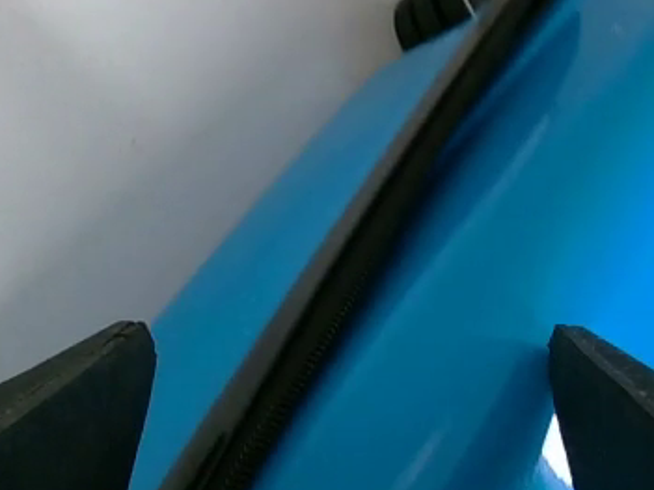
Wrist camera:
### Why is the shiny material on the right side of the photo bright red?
It's blue, not red.

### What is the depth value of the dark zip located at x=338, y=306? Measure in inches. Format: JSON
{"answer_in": 6.1}

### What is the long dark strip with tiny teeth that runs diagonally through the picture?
It looks like a zip with dark fabric edging.

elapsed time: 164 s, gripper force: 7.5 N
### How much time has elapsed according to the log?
164 s

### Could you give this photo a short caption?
Close-up of a zip on glossy material

